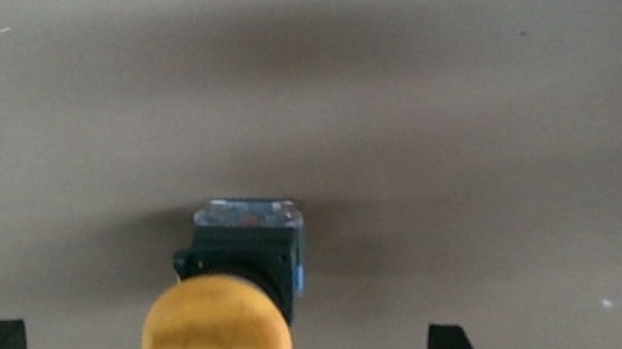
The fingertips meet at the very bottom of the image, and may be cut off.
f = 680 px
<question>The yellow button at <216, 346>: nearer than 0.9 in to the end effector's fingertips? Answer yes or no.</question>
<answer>Yes.</answer>
